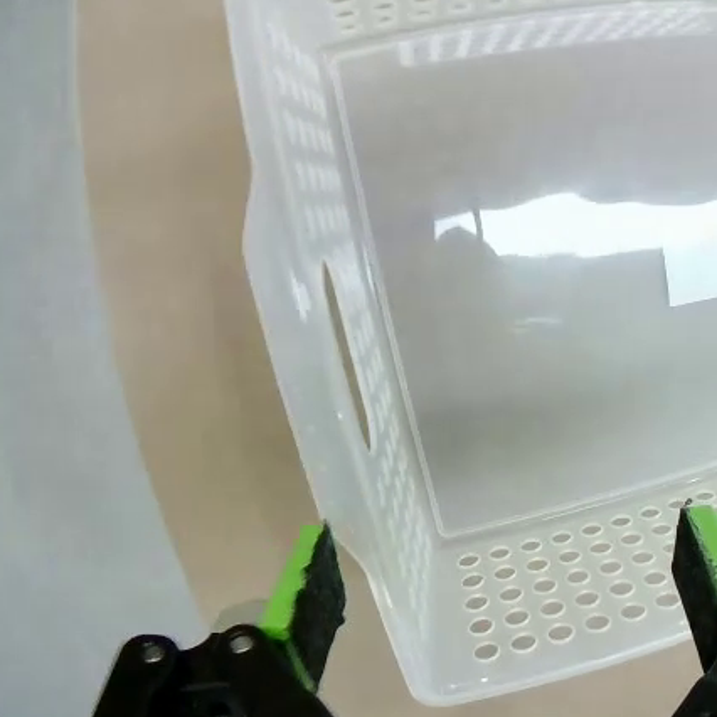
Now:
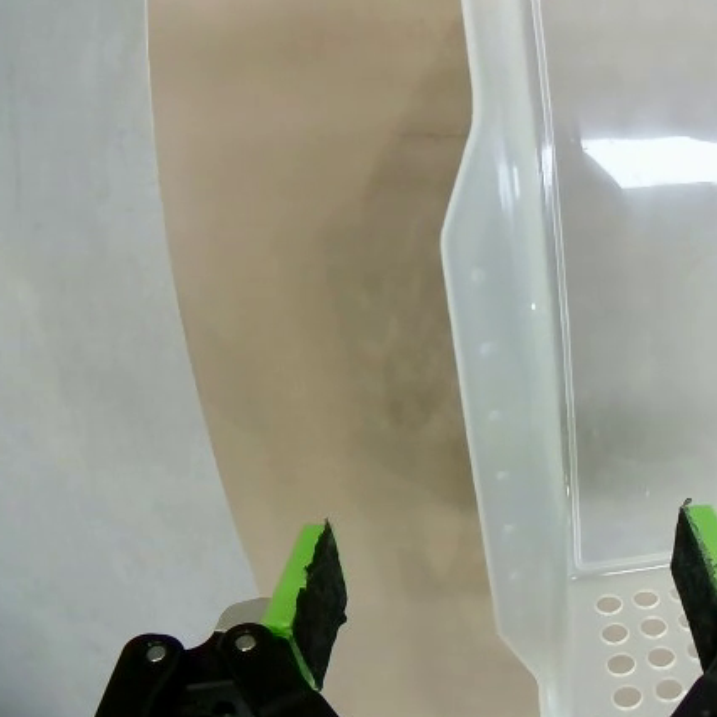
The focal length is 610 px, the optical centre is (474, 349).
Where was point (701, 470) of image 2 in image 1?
[527, 440]
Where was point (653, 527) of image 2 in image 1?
[499, 494]
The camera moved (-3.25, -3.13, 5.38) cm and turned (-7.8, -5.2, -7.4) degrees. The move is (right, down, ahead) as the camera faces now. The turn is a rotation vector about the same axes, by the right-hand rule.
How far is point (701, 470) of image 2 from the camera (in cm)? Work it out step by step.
Same point in image 1: (527, 440)
Lens distortion: too large to triangulate
Depth by eye ~ 18.3 cm
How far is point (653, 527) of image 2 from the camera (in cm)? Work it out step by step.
Same point in image 1: (499, 494)
Lens distortion: too large to triangulate
Depth by eye ~ 19.0 cm
